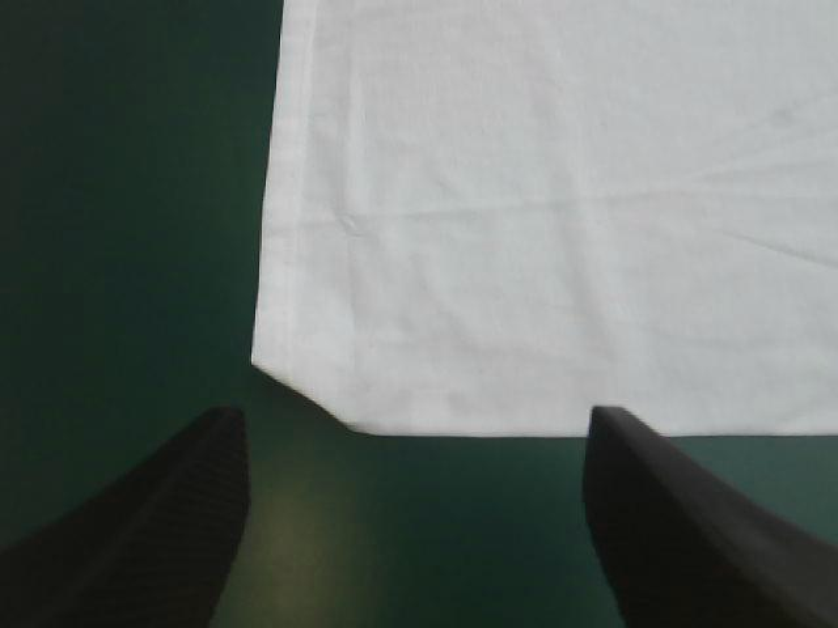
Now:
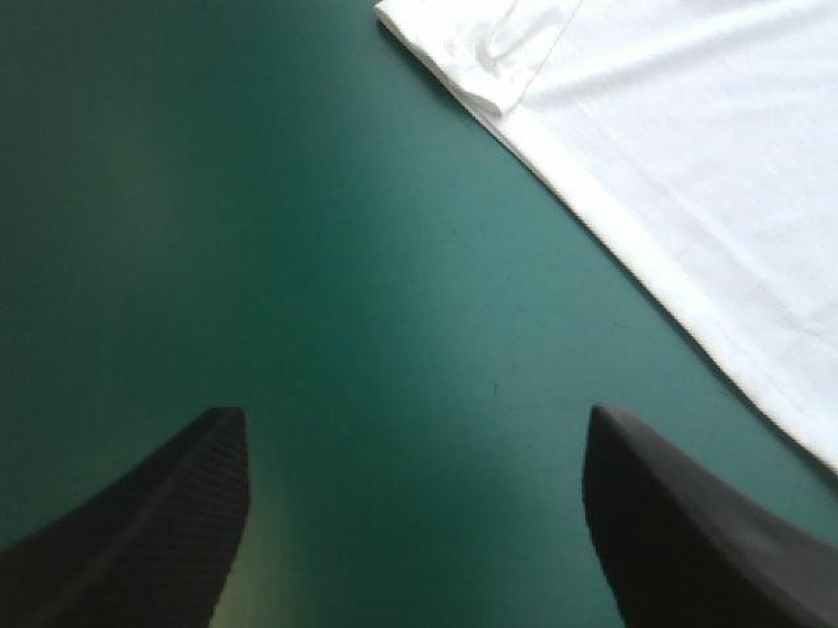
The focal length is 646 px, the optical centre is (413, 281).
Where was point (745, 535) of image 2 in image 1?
on the gripper
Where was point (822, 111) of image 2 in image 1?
out of view
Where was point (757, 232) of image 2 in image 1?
out of view
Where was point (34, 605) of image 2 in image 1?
on the gripper
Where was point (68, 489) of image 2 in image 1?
hidden
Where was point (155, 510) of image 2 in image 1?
on the gripper
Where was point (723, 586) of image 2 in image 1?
on the gripper
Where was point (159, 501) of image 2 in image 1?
on the gripper
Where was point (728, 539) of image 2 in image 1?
on the gripper
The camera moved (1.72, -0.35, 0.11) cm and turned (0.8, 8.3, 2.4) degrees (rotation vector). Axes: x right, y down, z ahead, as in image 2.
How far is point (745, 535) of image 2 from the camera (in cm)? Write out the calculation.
Same point in image 1: it moves with the camera, so can't triangulate
Depth by eye ~ 7.6 cm
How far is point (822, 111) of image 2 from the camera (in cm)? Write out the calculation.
Same point in image 1: out of view, so can't triangulate
Depth by eye ~ 35.9 cm
